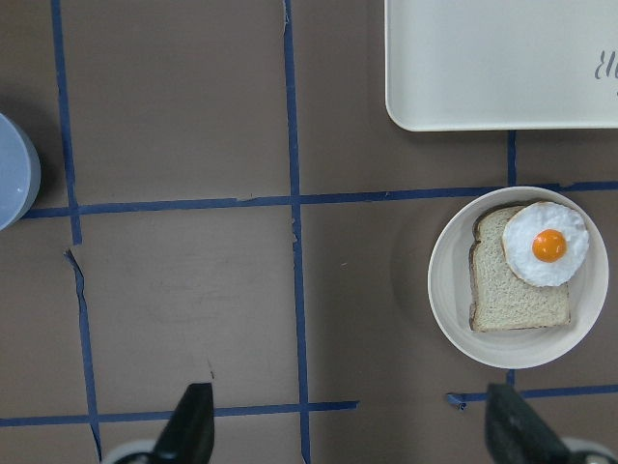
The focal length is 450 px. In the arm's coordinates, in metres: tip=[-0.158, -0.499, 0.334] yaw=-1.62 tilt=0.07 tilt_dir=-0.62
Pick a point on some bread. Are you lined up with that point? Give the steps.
Bread: at (507, 304)
Where the gripper would land: (314, 268)
Error right in the image: about 0.210 m
Error up in the image: about -0.041 m
Image right, in the arm's axes = (cos(yaw), sin(yaw)) = (cos(-1.62), sin(-1.62)) = (-0.049, -0.999)
Image up, in the arm's axes = (-sin(yaw), cos(yaw)) = (0.999, -0.049)
Move = error right * image right + error up * image up = 0.210 * (-0.049, -0.999) + (-0.041) * (0.999, -0.049) = (-0.051, -0.208) m
Target = tip + move = (-0.158, -0.499) + (-0.051, -0.208) = (-0.209, -0.707) m
Length of the move = sqrt((-0.051)^2 + (-0.208)^2) = 0.214 m
Lined up (within 0.02 m)? 0.214 >= 0.02, so no
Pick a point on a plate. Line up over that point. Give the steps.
Plate: at (528, 347)
Where the gripper would land: (314, 268)
Error right in the image: about 0.240 m
Error up in the image: about -0.093 m
Image right, in the arm's axes = (cos(yaw), sin(yaw)) = (cos(-1.62), sin(-1.62)) = (-0.049, -0.999)
Image up, in the arm's axes = (-sin(yaw), cos(yaw)) = (0.999, -0.049)
Move = error right * image right + error up * image up = 0.240 * (-0.049, -0.999) + (-0.093) * (0.999, -0.049) = (-0.105, -0.235) m
Target = tip + move = (-0.158, -0.499) + (-0.105, -0.235) = (-0.263, -0.734) m
Length of the move = sqrt((-0.105)^2 + (-0.235)^2) = 0.257 m
Lined up before the move (within 0.02 m)? 0.257 >= 0.02, so no
